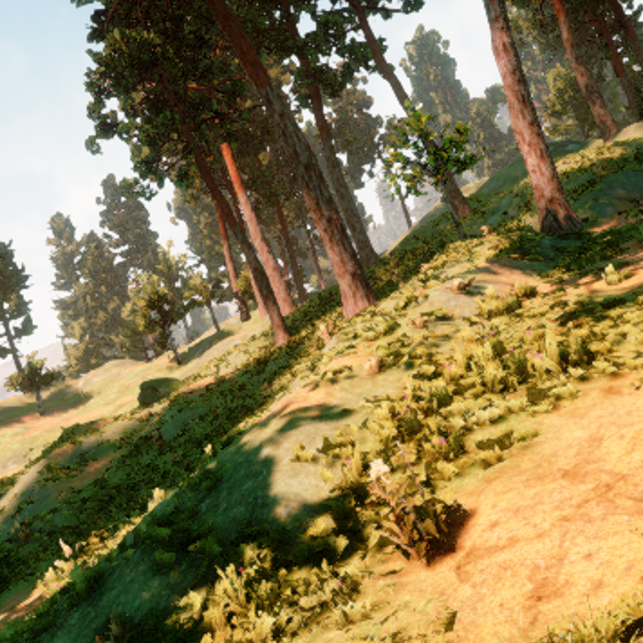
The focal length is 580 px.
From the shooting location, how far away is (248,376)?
2465 centimetres

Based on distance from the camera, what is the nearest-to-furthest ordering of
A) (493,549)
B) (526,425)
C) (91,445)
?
(493,549) < (526,425) < (91,445)

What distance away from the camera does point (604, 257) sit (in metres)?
12.4

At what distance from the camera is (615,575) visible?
12.1 feet

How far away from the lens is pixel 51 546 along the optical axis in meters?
16.8

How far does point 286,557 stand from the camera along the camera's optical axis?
5831mm

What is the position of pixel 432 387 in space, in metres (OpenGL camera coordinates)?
(1.43, -0.83, -8.24)

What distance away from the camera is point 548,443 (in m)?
5.89

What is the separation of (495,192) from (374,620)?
35.7m

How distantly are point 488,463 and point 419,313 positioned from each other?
542 centimetres

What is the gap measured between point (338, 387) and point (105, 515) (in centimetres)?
1200

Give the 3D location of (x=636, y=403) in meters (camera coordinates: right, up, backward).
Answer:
(2.85, -0.70, -5.94)

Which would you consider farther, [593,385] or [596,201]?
[596,201]

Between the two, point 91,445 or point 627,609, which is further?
point 91,445

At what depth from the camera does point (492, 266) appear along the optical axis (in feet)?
42.2

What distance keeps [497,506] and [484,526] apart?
1.00 feet

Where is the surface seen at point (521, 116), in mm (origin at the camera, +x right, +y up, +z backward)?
(5996, 6375, -18105)

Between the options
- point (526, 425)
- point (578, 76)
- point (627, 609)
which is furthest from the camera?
point (578, 76)

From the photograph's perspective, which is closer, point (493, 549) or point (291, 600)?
point (493, 549)

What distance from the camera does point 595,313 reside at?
8776mm

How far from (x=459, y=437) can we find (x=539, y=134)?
47.4 ft

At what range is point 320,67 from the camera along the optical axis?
35.8 meters

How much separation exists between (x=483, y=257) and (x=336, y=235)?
8.29 metres
